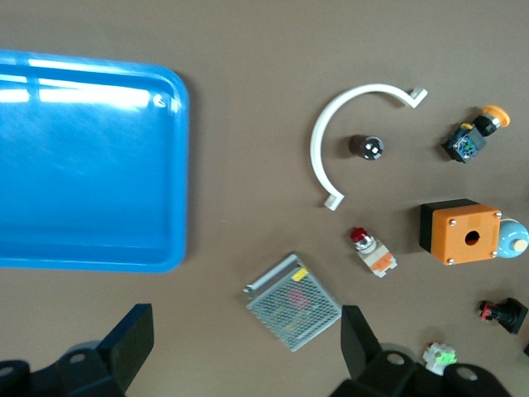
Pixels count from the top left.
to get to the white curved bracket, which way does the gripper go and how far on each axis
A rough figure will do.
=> 20 cm to the right, 17 cm up, 27 cm forward.
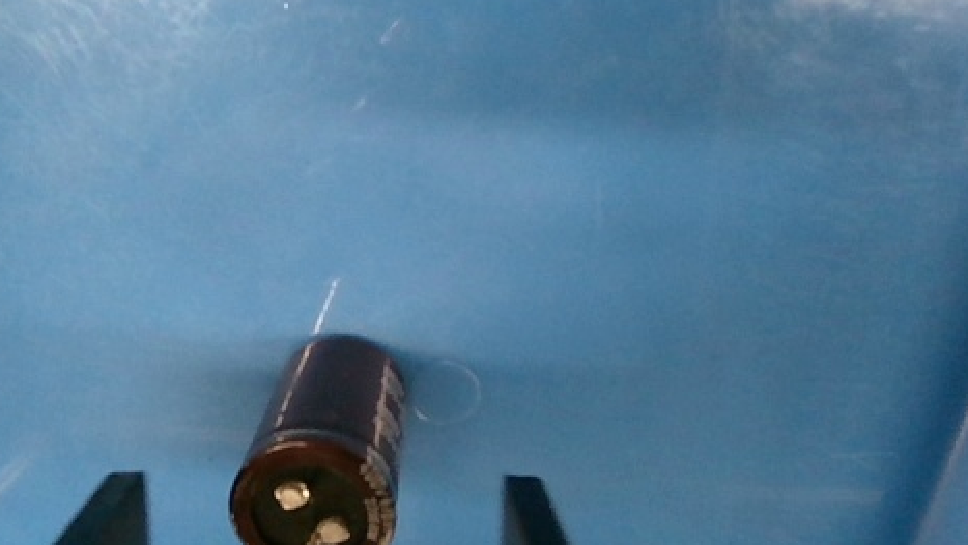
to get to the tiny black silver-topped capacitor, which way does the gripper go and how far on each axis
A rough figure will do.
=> 0 cm to the left, 2 cm up, 2 cm back.
